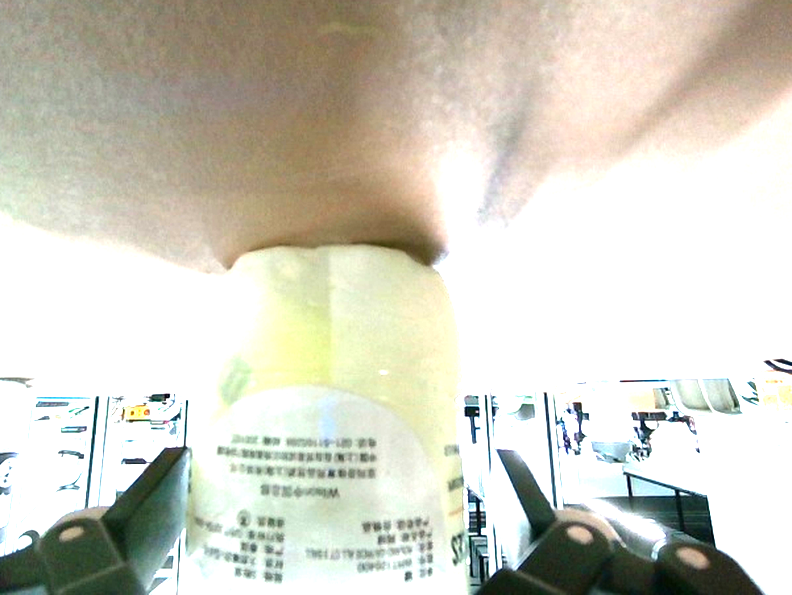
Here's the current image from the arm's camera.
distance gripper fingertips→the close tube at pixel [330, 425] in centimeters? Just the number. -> 6.5
